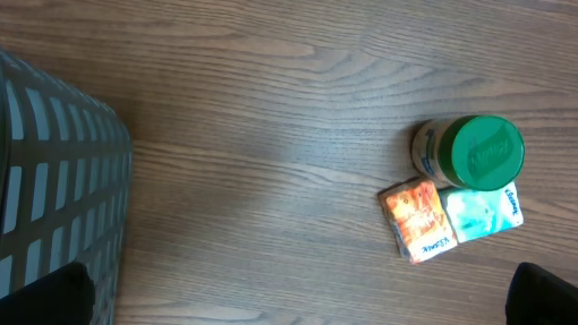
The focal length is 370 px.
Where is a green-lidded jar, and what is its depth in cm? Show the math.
Pixel: (468, 148)
Edge pixels: (468, 116), (468, 187)
Span in the image = 187 − 116 = 71 px
Physical span ≈ 6.1 cm
Distance = focal length × physical span / span in the image = 370 × 6.1 / 71 = 31.8 cm
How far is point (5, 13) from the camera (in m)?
0.360
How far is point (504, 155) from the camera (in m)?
0.310
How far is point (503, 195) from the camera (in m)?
0.370
